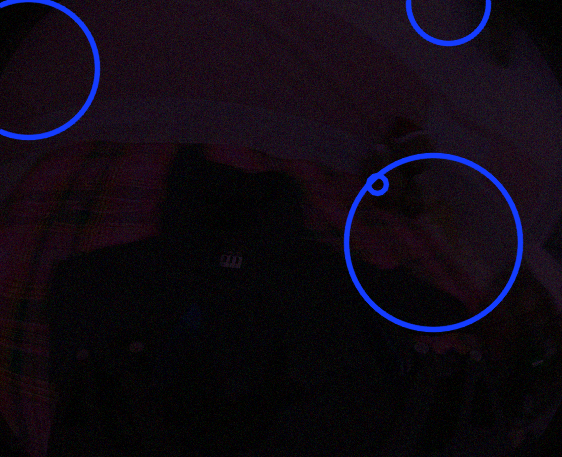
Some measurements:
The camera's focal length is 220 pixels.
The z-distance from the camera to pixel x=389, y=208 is 825 mm.
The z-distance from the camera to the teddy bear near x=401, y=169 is 784 mm.
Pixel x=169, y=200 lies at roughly 292 mm from the camera.
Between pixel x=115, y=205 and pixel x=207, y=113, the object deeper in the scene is pixel x=207, y=113.
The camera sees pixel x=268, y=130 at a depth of 689 mm.
